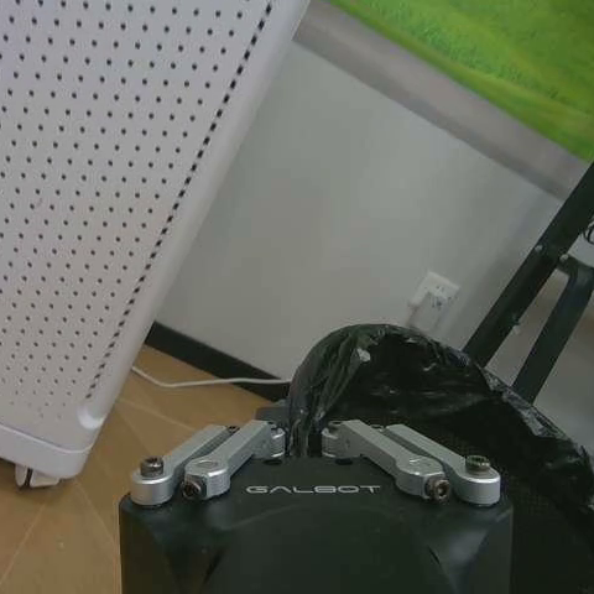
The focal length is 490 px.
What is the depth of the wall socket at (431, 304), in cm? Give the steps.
Physical size ≈ 7.4 cm
Opposite edges: (415, 293), (444, 312)
Apparent size = √((444 - 415)² + (312 - 293)²) = 35 px
Distance from the camera = focal length × physical size / apparent size = 490 × 7.4 / 35 = 103.6 cm
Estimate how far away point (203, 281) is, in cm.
104.9
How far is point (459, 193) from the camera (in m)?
1.01
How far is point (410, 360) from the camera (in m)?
0.28
